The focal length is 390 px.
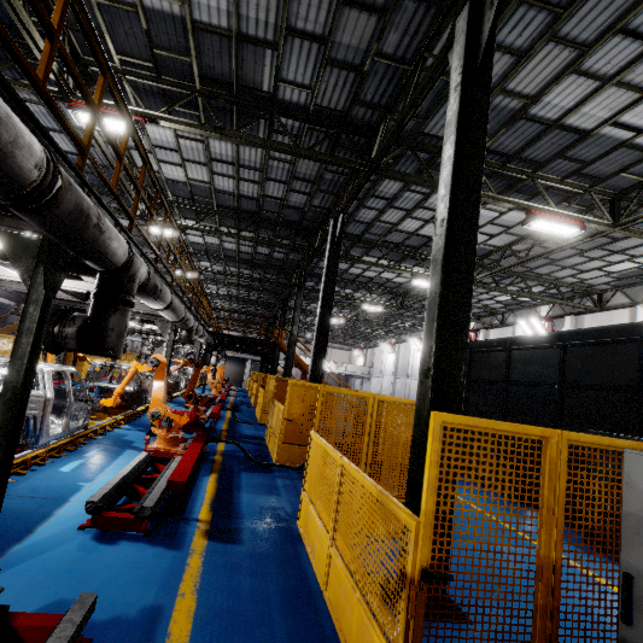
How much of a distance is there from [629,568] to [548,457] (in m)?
0.75

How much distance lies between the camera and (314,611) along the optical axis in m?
4.01

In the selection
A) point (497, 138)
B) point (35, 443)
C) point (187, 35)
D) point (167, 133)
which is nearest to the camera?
point (35, 443)

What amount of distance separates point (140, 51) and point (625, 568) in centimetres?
1172

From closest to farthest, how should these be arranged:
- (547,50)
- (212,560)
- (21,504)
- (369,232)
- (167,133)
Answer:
(212,560)
(21,504)
(547,50)
(167,133)
(369,232)

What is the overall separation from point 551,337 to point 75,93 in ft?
43.9

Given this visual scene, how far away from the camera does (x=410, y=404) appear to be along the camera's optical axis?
22.8 feet

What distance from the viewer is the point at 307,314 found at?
40.6 m

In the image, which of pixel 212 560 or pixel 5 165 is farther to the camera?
pixel 212 560

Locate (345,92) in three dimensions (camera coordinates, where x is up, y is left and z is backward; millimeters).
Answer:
(5475, -560, -9257)

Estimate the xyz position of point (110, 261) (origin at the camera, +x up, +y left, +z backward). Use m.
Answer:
(0.67, 2.36, -4.19)

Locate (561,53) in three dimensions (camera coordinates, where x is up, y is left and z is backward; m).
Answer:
(5.14, -4.59, -7.63)

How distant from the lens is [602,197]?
12.0 m

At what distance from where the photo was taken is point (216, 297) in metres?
38.9

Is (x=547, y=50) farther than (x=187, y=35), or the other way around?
(x=187, y=35)

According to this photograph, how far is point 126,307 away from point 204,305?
13279 mm

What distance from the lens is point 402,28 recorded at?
24.5 ft

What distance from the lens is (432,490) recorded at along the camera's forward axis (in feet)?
8.80

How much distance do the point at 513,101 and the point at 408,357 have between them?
3488cm

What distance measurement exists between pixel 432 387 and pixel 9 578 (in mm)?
4843

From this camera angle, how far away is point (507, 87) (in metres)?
8.57

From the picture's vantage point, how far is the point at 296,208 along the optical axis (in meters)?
15.8

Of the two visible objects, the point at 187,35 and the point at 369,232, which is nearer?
the point at 187,35
